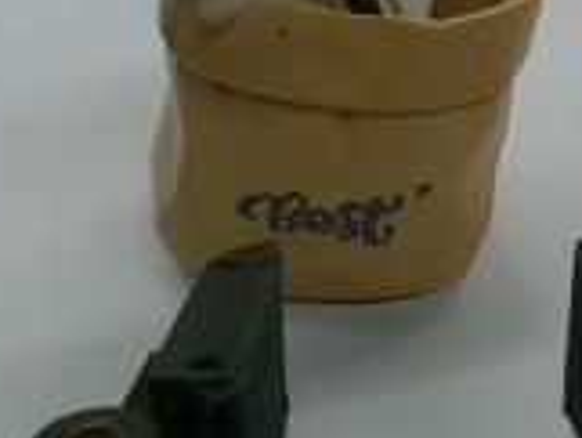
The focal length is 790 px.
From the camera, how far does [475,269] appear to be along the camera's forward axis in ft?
0.66

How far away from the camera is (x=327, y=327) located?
7.33 inches

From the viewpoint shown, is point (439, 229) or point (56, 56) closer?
point (439, 229)

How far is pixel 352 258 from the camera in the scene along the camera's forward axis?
17.0 centimetres

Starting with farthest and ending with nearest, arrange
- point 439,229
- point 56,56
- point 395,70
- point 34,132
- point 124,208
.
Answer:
point 56,56 → point 34,132 → point 124,208 → point 439,229 → point 395,70

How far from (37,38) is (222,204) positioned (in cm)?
14.5

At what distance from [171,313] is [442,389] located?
0.217 feet

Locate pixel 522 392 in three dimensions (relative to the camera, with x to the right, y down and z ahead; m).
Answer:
(0.053, 0.039, 0.172)

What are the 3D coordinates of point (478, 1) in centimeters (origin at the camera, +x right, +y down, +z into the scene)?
(4.4, -5.0, 17.9)

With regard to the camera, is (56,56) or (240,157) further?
(56,56)

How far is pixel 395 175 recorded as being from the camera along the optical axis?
15.5 cm

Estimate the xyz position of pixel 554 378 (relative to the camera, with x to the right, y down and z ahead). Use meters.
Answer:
(0.062, 0.037, 0.176)

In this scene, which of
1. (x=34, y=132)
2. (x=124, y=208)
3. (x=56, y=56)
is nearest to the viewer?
(x=124, y=208)

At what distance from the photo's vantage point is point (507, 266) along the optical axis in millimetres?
202

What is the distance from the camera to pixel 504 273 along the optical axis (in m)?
0.20

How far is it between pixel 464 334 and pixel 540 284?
2.8 centimetres

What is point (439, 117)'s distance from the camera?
14.8cm

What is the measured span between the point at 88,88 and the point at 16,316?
9.3 cm

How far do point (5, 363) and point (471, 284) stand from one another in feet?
0.37

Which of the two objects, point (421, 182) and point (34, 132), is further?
point (34, 132)

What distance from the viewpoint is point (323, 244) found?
0.549ft

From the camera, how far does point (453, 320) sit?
188mm

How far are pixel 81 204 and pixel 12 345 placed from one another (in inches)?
1.88
